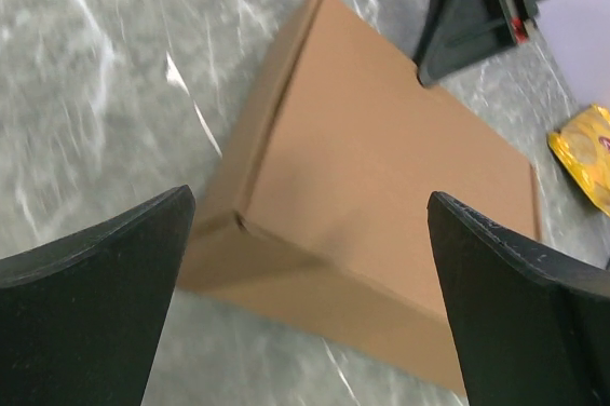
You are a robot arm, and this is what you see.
- fingertips to the box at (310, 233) (millimeters): 69
